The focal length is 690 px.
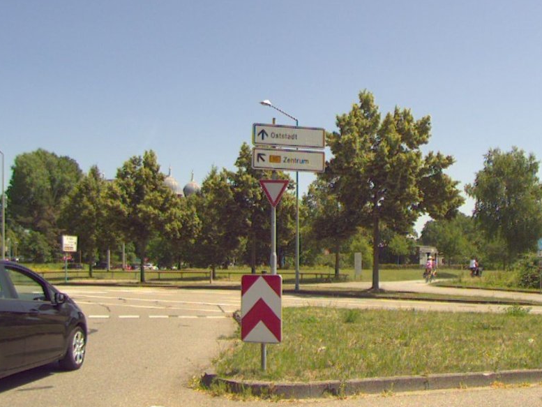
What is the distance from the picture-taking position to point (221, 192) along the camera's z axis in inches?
1650

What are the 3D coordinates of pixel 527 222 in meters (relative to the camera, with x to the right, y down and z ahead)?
(22.83, 1.62, 60.76)

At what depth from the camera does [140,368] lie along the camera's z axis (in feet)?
28.4

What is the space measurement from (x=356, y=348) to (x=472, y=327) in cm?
347

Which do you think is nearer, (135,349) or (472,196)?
(135,349)

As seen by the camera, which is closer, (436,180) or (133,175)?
(436,180)

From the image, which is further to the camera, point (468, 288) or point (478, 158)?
point (478, 158)

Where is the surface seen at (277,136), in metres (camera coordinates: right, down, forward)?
(0.19, -1.71, 18.61)

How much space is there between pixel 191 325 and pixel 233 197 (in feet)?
95.8

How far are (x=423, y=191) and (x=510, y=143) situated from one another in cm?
2981

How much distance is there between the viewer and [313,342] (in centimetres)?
953

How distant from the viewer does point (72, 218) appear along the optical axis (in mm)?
63127

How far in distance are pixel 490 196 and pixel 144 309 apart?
162 feet

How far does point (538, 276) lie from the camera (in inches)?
1628

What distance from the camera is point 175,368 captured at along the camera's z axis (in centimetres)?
870

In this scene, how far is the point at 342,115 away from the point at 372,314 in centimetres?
2268

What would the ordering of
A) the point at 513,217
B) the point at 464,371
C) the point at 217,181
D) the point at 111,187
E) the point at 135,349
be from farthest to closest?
the point at 513,217 → the point at 111,187 → the point at 217,181 → the point at 135,349 → the point at 464,371

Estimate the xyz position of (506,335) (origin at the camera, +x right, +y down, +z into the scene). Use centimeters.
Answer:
(373, 201, 1071)

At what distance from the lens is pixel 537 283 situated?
1548 inches

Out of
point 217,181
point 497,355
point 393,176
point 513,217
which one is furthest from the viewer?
point 513,217

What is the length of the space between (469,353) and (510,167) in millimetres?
55429

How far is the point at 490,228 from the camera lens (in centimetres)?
6326

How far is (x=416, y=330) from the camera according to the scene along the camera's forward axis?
1144cm
